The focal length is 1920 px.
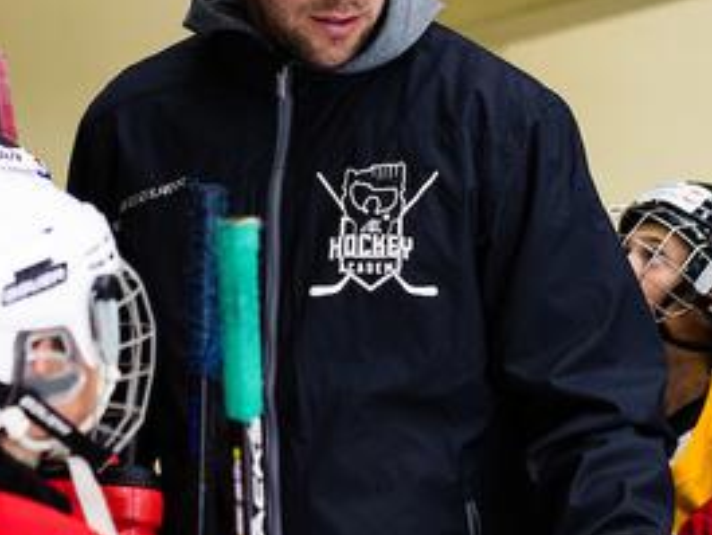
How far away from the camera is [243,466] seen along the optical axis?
1.70m

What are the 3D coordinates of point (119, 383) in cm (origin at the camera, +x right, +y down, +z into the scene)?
(-21, 10, 170)

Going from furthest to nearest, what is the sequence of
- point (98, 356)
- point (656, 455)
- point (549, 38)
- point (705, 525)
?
1. point (549, 38)
2. point (705, 525)
3. point (656, 455)
4. point (98, 356)

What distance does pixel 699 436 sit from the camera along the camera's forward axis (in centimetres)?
292

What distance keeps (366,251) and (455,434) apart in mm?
206

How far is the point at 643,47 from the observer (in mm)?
6636

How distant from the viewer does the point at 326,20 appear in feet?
6.54

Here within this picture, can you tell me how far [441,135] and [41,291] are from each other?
25.7 inches

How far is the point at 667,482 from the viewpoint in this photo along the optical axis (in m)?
1.87

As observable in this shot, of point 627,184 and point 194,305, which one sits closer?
point 194,305

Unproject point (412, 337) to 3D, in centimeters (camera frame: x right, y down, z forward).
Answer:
(6, 7, 195)

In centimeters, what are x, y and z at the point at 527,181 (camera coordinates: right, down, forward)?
(18, -9, 198)

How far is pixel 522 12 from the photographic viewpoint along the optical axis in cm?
594

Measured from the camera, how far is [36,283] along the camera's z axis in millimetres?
1450

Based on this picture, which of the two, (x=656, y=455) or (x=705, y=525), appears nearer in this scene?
(x=656, y=455)

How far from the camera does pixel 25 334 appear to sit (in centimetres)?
144

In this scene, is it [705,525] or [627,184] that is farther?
[627,184]

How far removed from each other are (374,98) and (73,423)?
2.14 ft

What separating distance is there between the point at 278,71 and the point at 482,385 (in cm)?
40

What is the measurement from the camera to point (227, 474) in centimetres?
183

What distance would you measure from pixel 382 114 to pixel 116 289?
0.53 metres

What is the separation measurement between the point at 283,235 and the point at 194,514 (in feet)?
1.02

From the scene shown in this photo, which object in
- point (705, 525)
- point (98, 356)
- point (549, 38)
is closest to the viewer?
point (98, 356)
